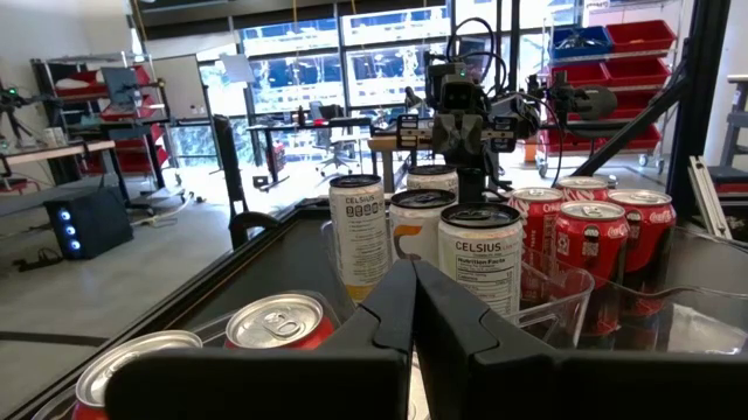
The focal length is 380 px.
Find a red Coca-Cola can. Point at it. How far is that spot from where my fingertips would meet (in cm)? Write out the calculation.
Where the fingertips would meet: at (413, 278), depth ≈ 11.0 cm
Red Coca-Cola can: at (282, 321), depth ≈ 24.3 cm
Forward = object depth - fingertip depth = 24.3 - 11.0 = 13.3 cm
Right of the fingertips ≈ -7.2 cm
Down from the fingertips ≈ 5.1 cm
Straight-line distance = sqrt(forward^2 + right^2 + down^2) = sqrt(13.3^2 + (-7.2)^2 + 5.1^2) = 16.0 cm
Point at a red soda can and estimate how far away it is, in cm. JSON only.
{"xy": [582, 188], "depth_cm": 42.9}
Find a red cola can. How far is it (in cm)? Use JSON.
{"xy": [590, 232], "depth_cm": 35.2}
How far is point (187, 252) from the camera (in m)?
2.913
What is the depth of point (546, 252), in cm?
39.4
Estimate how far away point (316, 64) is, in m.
4.240
